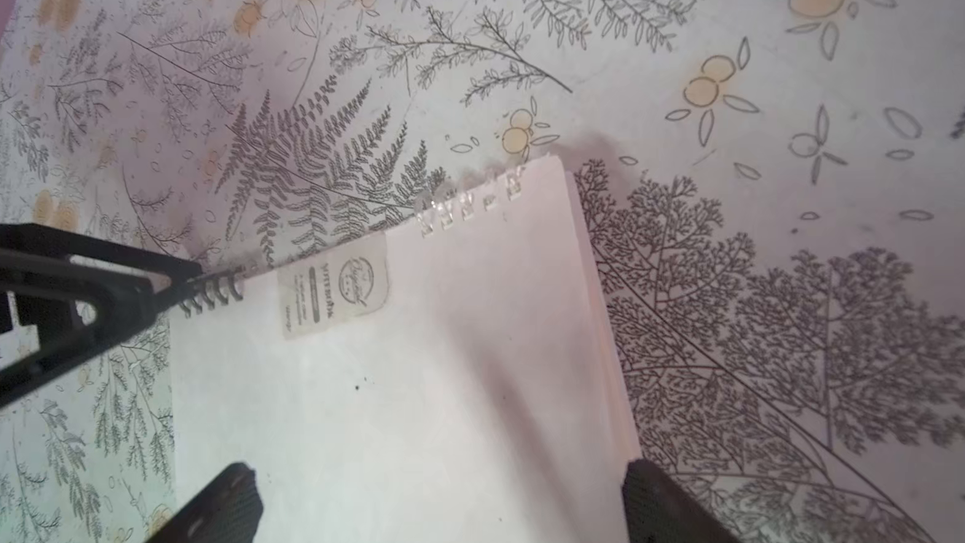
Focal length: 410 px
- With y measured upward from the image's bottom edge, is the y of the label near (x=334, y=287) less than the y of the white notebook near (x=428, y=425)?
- no
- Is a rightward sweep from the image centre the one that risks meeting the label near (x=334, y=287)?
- no
